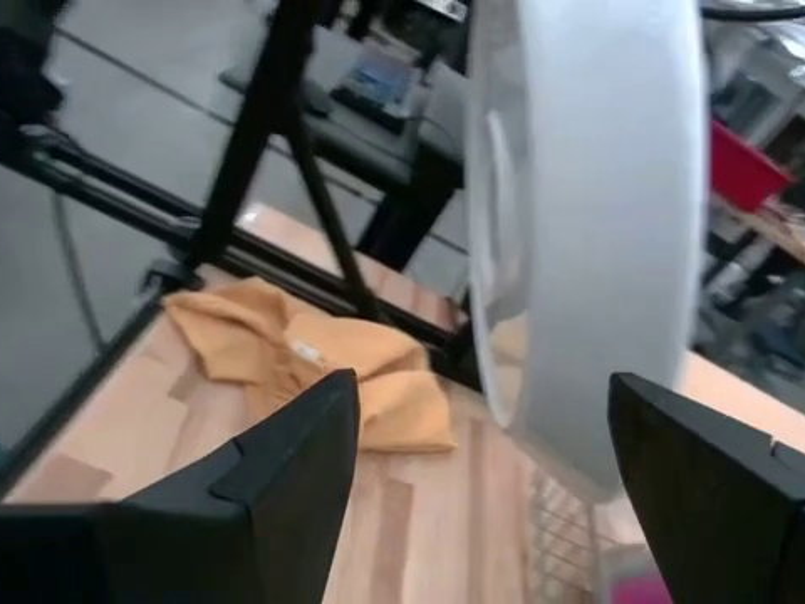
- distance from fingertips to the white dish at [582, 218]?
- 5 cm
